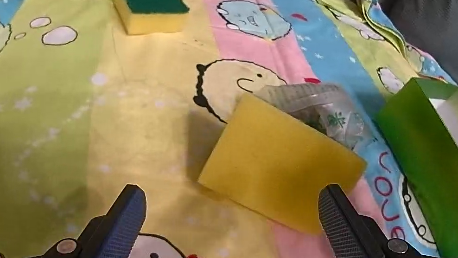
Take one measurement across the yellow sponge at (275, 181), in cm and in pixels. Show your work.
Physical span ≈ 6.3 cm
Endpoints: (259, 213), (307, 125)
Span in the image = √((307 − 259)² + (213 − 125)²) = 100 px
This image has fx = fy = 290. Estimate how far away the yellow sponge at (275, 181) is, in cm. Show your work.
Depth = focal length × physical span / span in the image = 290 × 6.3 / 100 = 18.3 cm
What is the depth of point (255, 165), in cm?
17.0
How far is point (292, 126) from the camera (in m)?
0.167
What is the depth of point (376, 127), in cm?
30.6
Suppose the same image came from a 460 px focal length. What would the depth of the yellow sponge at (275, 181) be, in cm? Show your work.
Depth = focal length × physical span / span in the image = 460 × 6.3 / 100 = 29.0 cm
